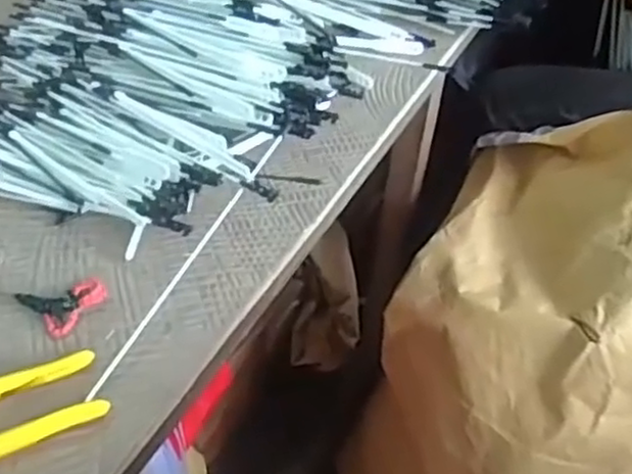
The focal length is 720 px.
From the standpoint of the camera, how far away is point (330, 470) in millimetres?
1240

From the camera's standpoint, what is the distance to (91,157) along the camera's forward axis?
1.735ft

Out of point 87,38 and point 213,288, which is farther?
point 87,38

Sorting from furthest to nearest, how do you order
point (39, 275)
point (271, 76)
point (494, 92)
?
point (494, 92)
point (271, 76)
point (39, 275)

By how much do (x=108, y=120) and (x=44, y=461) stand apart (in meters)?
0.266

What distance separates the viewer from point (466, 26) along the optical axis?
0.744m

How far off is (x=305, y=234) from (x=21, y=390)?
8.79 inches

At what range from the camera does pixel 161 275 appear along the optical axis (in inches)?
19.97

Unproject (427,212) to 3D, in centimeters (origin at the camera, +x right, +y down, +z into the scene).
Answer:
(16.6, -4.2, 115.1)

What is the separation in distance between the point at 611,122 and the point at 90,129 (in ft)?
1.899

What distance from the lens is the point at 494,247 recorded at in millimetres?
835

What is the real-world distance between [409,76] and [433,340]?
0.995 ft

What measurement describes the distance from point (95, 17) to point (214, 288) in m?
0.299

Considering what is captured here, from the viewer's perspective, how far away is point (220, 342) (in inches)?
18.72

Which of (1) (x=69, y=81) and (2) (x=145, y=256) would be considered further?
(1) (x=69, y=81)

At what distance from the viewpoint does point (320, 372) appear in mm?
1258

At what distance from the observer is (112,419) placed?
0.429 metres

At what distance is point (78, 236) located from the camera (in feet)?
1.725

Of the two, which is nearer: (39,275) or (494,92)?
(39,275)

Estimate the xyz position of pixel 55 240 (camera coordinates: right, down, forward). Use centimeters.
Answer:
(-19.4, 0.2, 52.2)

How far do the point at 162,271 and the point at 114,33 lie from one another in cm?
23.3

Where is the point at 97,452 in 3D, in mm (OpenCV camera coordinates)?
(-125, 120, 416)

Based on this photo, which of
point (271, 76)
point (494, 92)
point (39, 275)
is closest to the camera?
point (39, 275)
